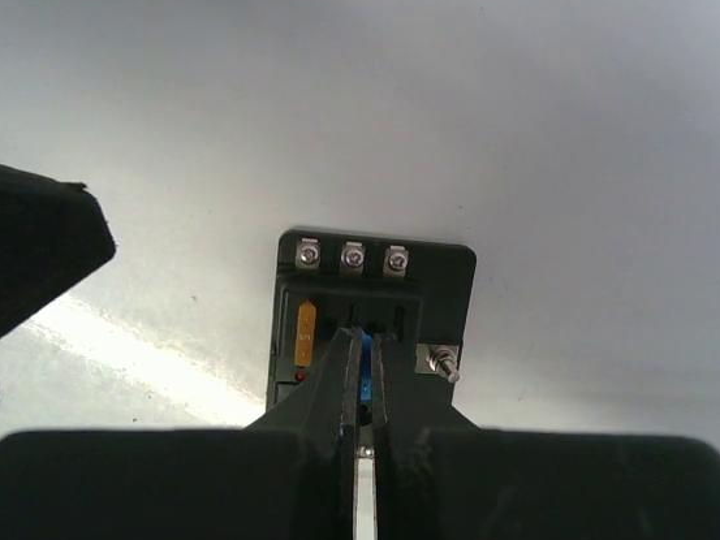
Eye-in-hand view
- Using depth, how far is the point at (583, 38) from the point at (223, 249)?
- 5.6 in.
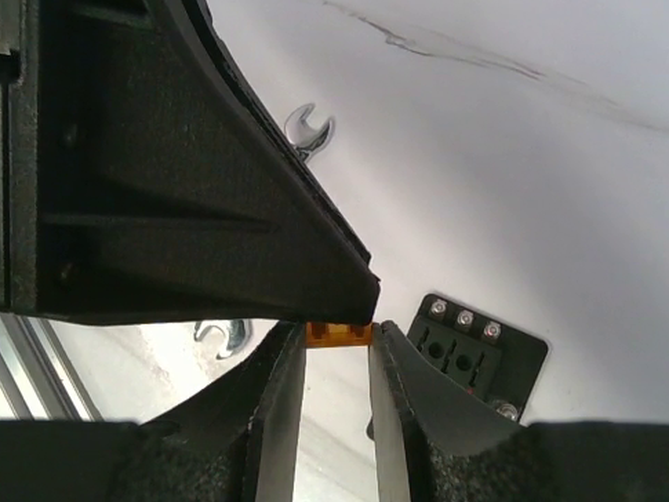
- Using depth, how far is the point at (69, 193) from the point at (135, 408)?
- 9.8 in.
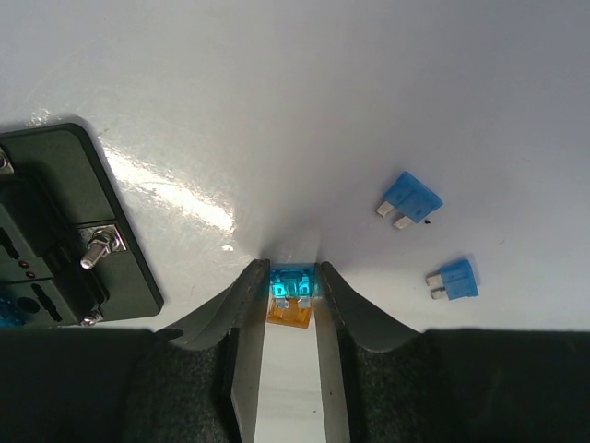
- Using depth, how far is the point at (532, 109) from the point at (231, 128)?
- 3.9 in.
